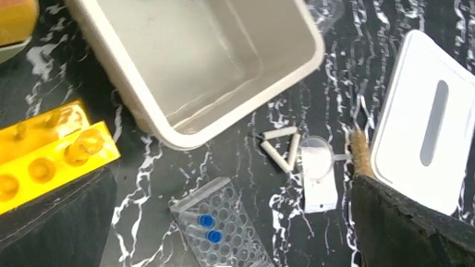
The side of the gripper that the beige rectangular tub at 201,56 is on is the left.
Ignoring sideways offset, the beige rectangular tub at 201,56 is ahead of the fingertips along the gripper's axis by 32.6 cm.
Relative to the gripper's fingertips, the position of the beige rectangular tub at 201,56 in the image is higher.
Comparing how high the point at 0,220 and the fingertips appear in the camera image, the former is lower.
